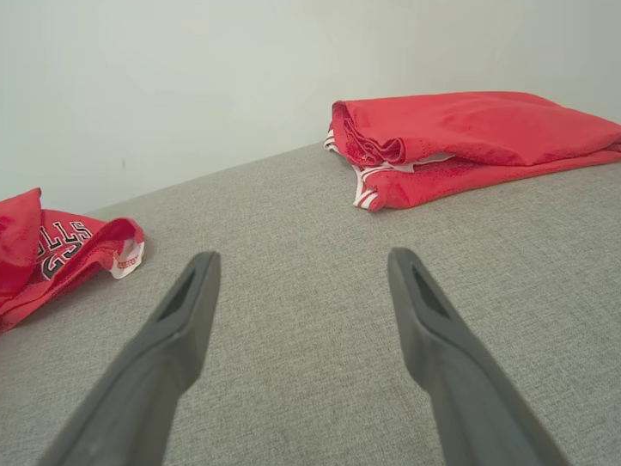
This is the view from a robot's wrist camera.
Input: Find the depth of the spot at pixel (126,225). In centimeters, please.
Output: Somewhere near 30.2 centimeters.
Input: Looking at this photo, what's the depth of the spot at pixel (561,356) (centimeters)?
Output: The spot at pixel (561,356) sits about 18.6 centimeters away.
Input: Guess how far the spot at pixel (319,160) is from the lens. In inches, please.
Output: Roughly 16.5 inches.
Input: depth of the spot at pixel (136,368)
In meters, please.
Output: Close to 0.073 meters.
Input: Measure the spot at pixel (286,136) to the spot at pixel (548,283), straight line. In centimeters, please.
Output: Around 48.2 centimeters.
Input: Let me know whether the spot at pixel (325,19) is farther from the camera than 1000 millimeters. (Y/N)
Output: N
